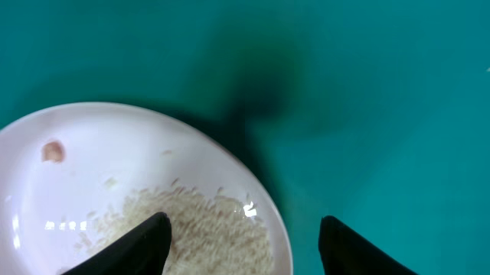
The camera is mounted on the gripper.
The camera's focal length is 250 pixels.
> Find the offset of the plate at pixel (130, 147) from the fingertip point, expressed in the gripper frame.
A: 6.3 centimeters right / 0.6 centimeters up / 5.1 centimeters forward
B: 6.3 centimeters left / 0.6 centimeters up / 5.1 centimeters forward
B
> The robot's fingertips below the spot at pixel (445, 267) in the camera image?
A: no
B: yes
A
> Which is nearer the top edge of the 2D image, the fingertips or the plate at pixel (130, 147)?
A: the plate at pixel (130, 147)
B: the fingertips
A
